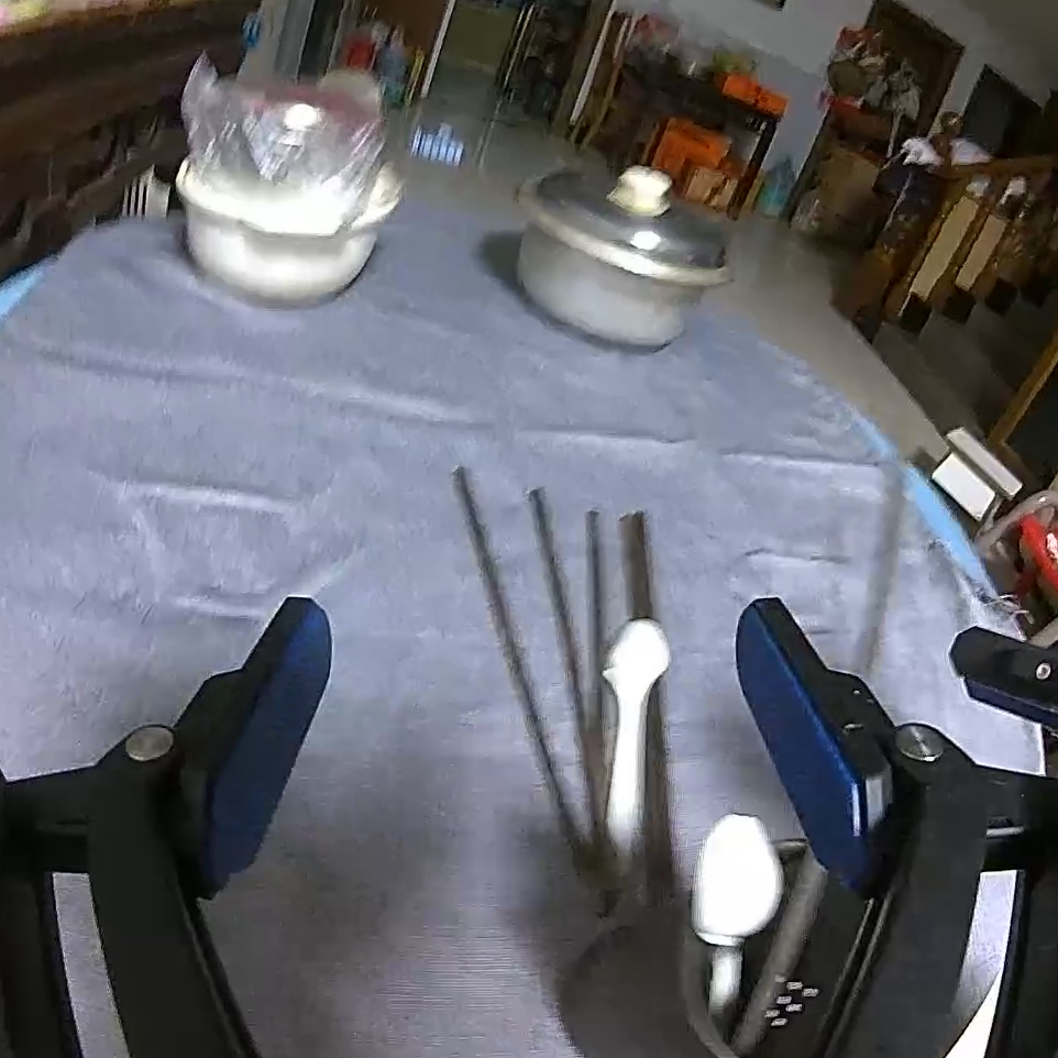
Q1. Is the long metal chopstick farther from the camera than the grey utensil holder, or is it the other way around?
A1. the long metal chopstick

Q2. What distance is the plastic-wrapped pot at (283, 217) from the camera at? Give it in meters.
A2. about 0.433 m

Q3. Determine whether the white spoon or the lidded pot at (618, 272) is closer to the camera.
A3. the white spoon

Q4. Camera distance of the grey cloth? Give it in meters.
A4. about 0.346 m

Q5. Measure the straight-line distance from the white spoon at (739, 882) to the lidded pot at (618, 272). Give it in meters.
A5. about 0.482 m

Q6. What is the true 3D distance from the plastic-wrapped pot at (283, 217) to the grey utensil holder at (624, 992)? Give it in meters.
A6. about 0.486 m

